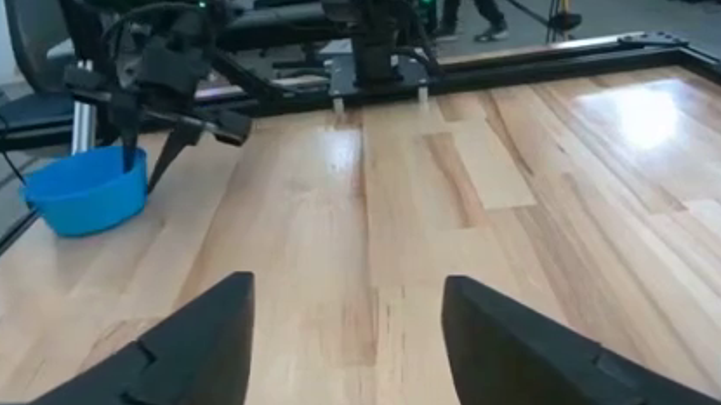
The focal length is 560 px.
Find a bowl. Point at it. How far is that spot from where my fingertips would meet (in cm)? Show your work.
Where the fingertips would meet: at (360, 292), depth: about 10.9 cm
Bowl: at (94, 193), depth: about 50.1 cm
Ahead = object depth - fingertip depth = 50.1 - 10.9 = 39.2 cm
Right of the fingertips: about -19.9 cm
Down from the fingertips: about -2.1 cm
Distance = sqrt(ahead^2 + right^2 + down^2) = sqrt(39.2^2 + (-19.9)^2 + (-2.1)^2) = 44.0 cm
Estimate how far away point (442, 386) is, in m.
0.306
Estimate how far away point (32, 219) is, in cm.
57.9
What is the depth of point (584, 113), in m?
0.604
